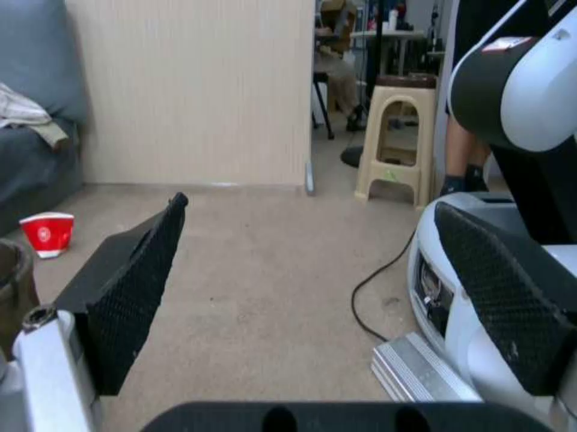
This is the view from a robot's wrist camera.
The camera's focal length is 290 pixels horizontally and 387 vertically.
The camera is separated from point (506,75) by 46.5cm.
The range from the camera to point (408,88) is 124.5cm.
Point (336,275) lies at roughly 94.3cm from the camera.
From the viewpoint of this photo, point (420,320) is 70.3cm away.
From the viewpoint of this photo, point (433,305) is 64.6cm away.
